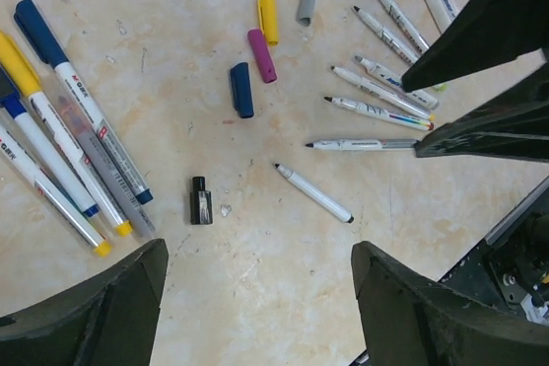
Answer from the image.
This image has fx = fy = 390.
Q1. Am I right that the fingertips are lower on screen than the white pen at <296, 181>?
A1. yes

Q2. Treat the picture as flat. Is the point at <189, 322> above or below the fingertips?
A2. below

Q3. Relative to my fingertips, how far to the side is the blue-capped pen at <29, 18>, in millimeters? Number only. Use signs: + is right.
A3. -140

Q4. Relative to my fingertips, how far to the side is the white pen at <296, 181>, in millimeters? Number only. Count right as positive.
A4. +28

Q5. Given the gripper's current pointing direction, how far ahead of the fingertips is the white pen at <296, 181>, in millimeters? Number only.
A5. 130

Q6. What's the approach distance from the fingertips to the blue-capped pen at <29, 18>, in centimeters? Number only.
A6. 14.9

